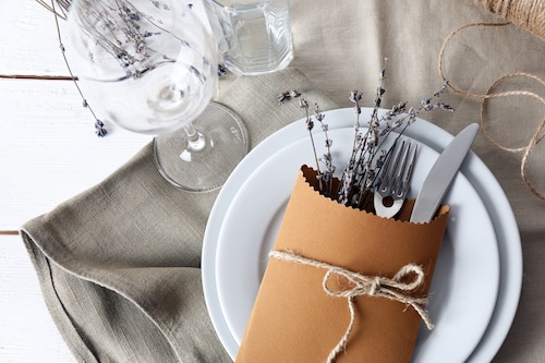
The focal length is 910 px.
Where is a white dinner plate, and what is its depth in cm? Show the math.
Position in the image: (483, 192)
Opposite edges: (221, 190), (518, 297)
Apparent size = sqrt((518 - 221)^2 + (297 - 190)^2) = 316 px
True size ≈ 27.2 cm
Depth = focal length * true size / apparent size = 910 * 27.2 / 316 = 78.3 cm
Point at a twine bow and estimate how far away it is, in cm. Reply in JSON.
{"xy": [353, 291], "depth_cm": 73.0}
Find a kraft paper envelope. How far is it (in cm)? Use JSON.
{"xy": [324, 317], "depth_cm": 74.7}
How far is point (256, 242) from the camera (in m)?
0.79
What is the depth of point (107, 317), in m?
0.83
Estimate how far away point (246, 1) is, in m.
0.88
